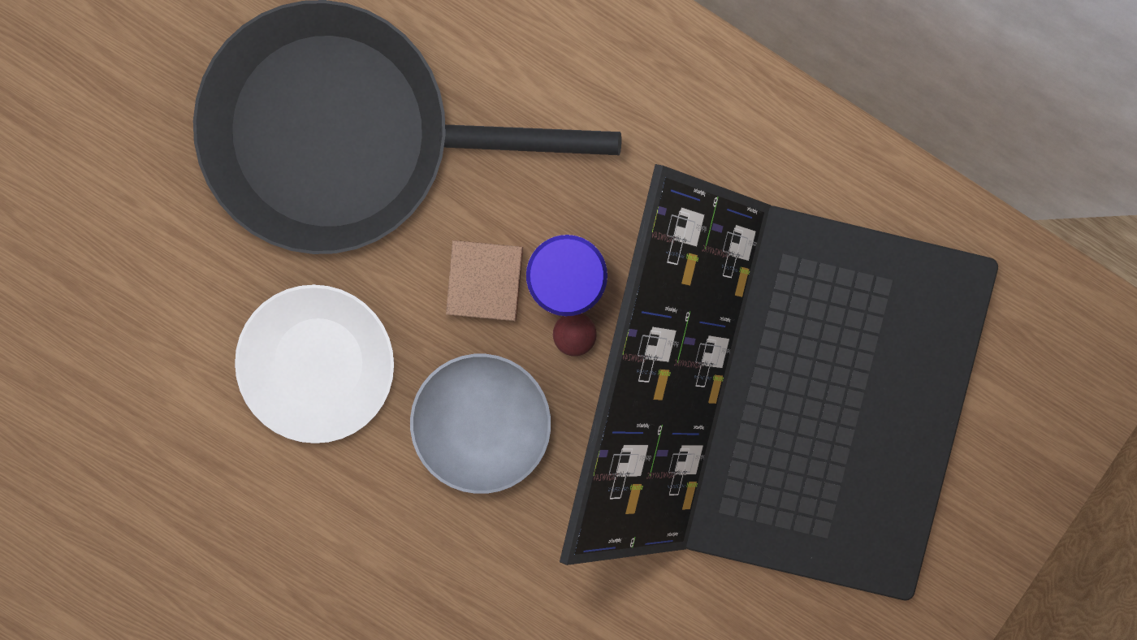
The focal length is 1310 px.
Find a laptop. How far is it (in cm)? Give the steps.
Pixel: (779, 391)
Edge pixels: (743, 562), (825, 218)
Size in pixels = √((825 - 743)² + (562 - 218)²) = 354 px
Actual size ≈ 34.9 cm
Distance from the camera = focal length × actual size / size in pixels = 1310 × 34.9 / 354 = 129.1 cm
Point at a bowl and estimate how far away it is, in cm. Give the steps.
Pixel: (480, 423)
Edge pixels: (410, 423), (550, 423)
Size in pixels = 550 - 410 = 140 px
Actual size ≈ 13.6 cm
Distance from the camera = focal length × actual size / size in pixels = 1310 × 13.6 / 140 = 127.3 cm
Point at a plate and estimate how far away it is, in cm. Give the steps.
Pixel: (314, 364)
Edge pixels: (258, 307), (370, 419)
Size in pixels = √((370 - 258)² + (419 - 307)²) = 158 px
Actual size ≈ 15.4 cm
Distance from the camera = focal length × actual size / size in pixels = 1310 × 15.4 / 158 = 127.7 cm
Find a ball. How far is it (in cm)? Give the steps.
Pixel: (574, 335)
Edge pixels: (553, 338), (595, 332)
Size in pixels = √((595 - 553)² + (338 - 332)²) = 42 px
Actual size ≈ 4.1 cm
Distance from the camera = focal length × actual size / size in pixels = 1310 × 4.1 / 42 = 127.9 cm
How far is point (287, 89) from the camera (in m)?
1.285
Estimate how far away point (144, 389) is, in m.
1.307
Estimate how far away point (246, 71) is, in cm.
127.9
